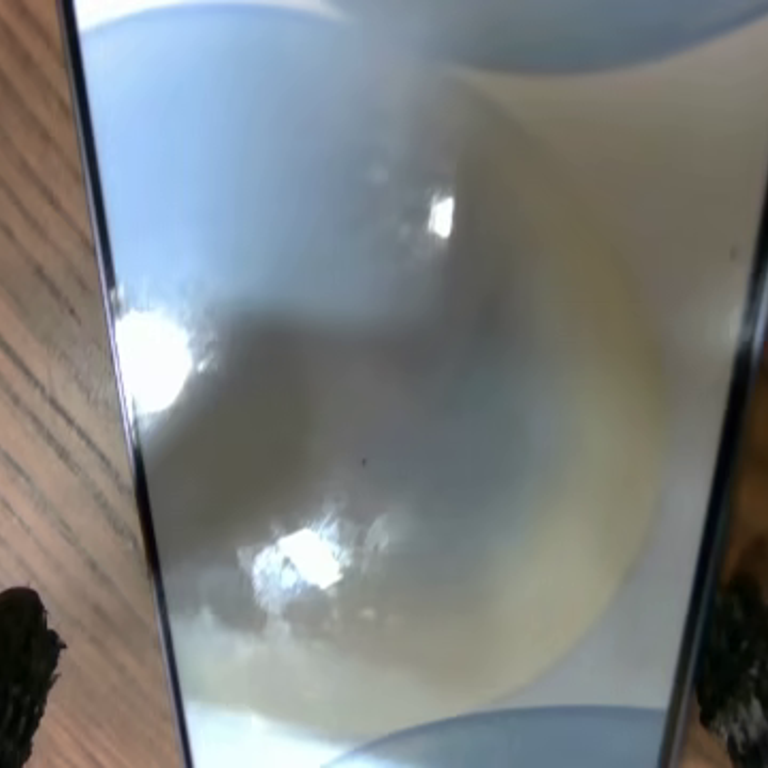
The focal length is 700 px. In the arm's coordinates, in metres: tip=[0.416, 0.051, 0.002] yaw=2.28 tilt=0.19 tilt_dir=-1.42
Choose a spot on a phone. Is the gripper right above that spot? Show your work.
Phone: at (438, 195)
Where the gripper would land: (384, 625)
Gap right in the image ≈ 0.006 m
Gap up in the image ≈ 0.058 m
Image right, in the arm's axes = (cos(yaw), sin(yaw)) = (cos(2.28), sin(2.28)) = (-0.651, 0.759)
Image up, in the arm's axes = (-sin(yaw), cos(yaw)) = (-0.759, -0.651)
Move = gap right × image right + gap up × image up = 0.006 × (-0.651, 0.759) + 0.058 × (-0.759, -0.651) = (-0.048, -0.033) m
Goal = tip + move = (0.416, 0.051) + (-0.048, -0.033) = (0.368, 0.018) m
Distance to move = √((-0.048)² + (-0.033)²) = 0.058 m
Lined up (within 0.02 m)? 0.058 ≥ 0.02, so no
